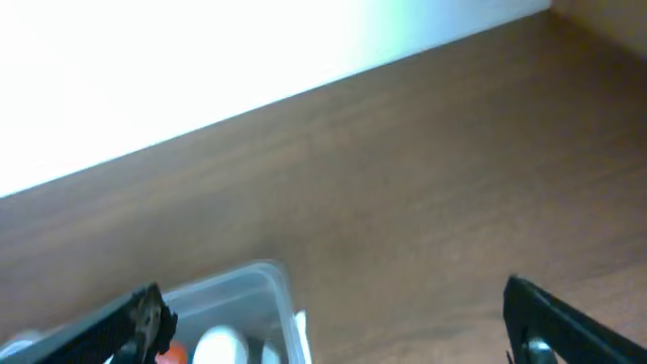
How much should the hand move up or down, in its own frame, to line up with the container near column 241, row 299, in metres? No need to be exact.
Down: 0.14 metres.
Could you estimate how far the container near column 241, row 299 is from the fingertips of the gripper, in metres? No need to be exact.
Roughly 0.22 metres.
